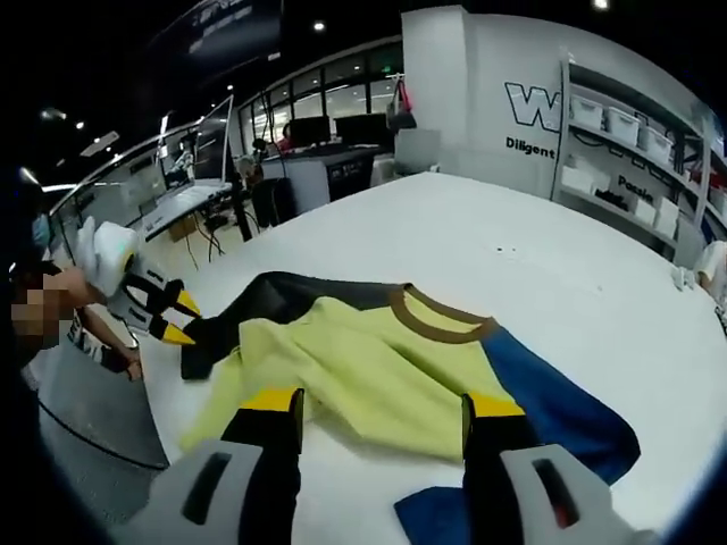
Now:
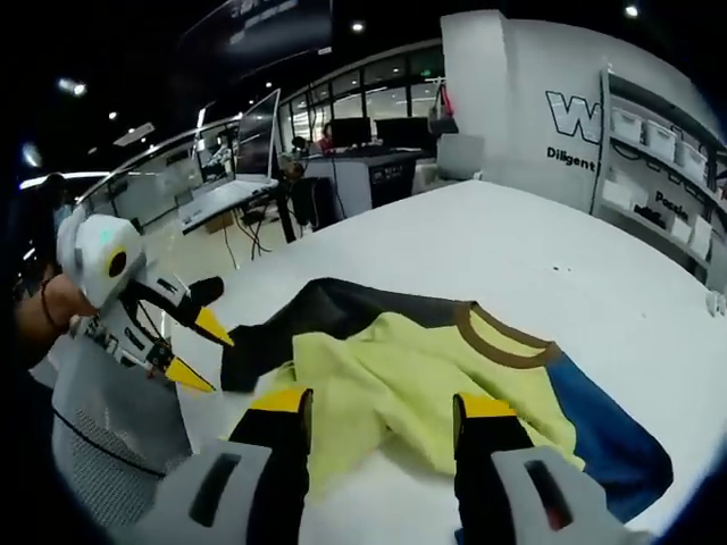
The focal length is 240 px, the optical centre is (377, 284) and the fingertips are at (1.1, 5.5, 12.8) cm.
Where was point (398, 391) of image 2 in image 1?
[327, 366]
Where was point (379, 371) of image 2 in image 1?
[312, 350]
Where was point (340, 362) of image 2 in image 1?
[277, 343]
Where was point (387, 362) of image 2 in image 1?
[320, 341]
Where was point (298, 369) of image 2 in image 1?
[243, 353]
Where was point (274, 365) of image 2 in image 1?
[226, 352]
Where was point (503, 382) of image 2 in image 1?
[437, 357]
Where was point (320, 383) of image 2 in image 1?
[261, 363]
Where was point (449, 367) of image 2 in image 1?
[380, 344]
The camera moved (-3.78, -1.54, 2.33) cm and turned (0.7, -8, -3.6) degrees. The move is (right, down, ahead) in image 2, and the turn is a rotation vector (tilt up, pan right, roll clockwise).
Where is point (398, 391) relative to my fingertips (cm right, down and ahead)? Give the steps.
Same point in image 1: (327, 366)
Lens distortion: too large to triangulate
Depth ≈ 18.7 cm
Right of the camera ≈ 1.7 cm
Down from the camera ≈ 9.0 cm
Offset = (right, down, depth) - fingertips = (1.7, 9.0, 18.7) - (1.1, 5.5, 12.8) = (0.6, 3.5, 5.9) cm
Between the fingers? no
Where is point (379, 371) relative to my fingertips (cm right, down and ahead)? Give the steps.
Same point in image 1: (312, 350)
Lens distortion: too large to triangulate
Depth ≈ 20.4 cm
Right of the camera ≈ 0.2 cm
Down from the camera ≈ 7.8 cm
Offset = (right, down, depth) - fingertips = (0.2, 7.8, 20.4) - (1.1, 5.5, 12.8) = (-0.9, 2.3, 7.6) cm
Between the fingers? no
